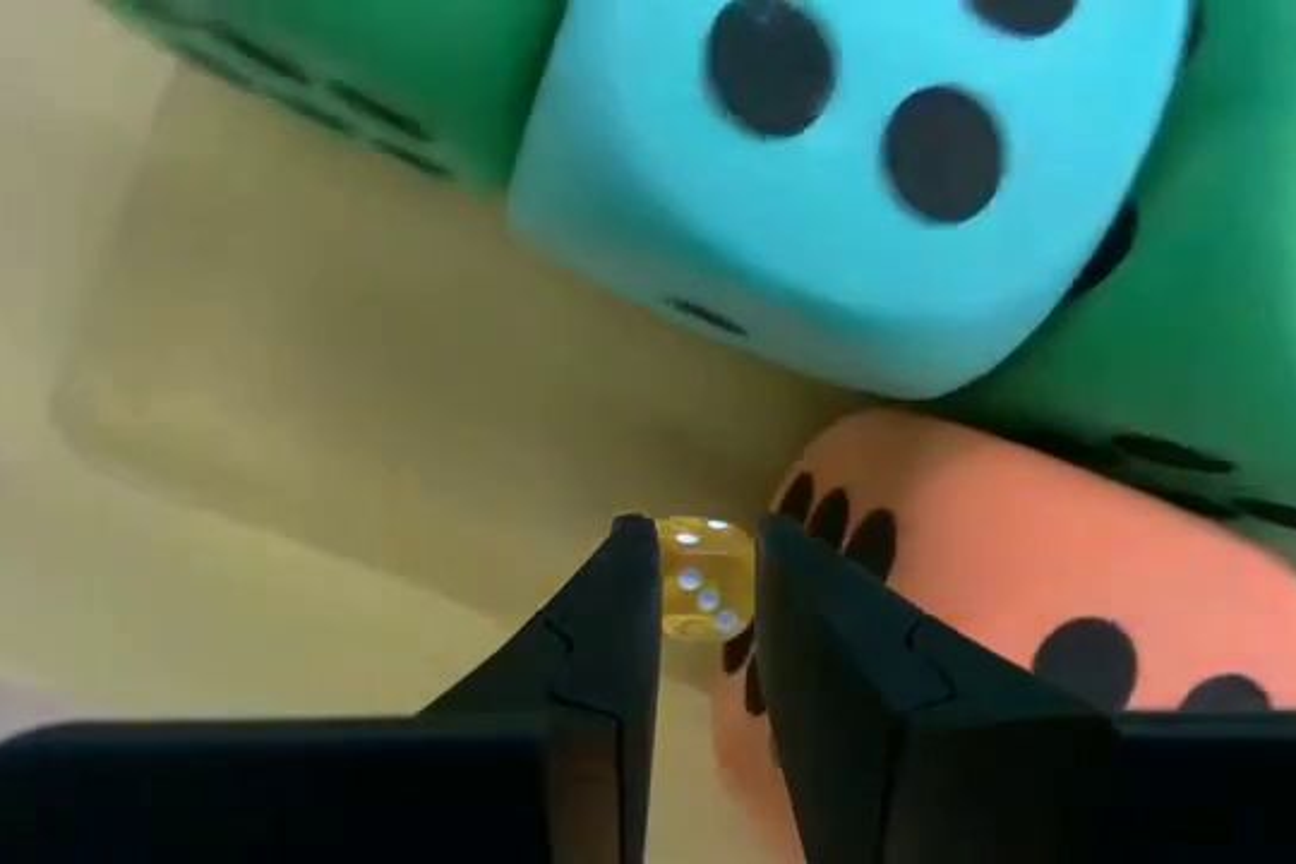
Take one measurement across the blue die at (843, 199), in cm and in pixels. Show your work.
True size ≈ 8.5 cm
Edge pixels: (510, 199), (1124, 199)
Size in the image = 1124 − 510 = 614 px
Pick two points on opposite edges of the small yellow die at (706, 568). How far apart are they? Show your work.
True size ≈ 1.7 cm
Edge pixels: (706, 519), (706, 639)
Size in the image = 639 − 519 = 120 px
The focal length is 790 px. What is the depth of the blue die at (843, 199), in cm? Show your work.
Distance from the camera = focal length × true size / size in the image = 790 × 8.5 / 614 = 10.9 cm
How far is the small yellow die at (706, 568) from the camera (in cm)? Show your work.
Distance from the camera = focal length × true size / size in the image = 790 × 1.7 / 120 = 11.2 cm
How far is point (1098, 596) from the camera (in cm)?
11.1
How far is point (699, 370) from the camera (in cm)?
18.3
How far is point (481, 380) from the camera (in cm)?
17.7
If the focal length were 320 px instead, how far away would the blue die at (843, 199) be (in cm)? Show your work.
Distance from the camera = focal length × true size / size in the image = 320 × 8.5 / 614 = 4.4 cm
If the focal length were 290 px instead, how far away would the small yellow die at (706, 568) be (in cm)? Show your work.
Distance from the camera = focal length × true size / size in the image = 290 × 1.7 / 120 = 4.1 cm
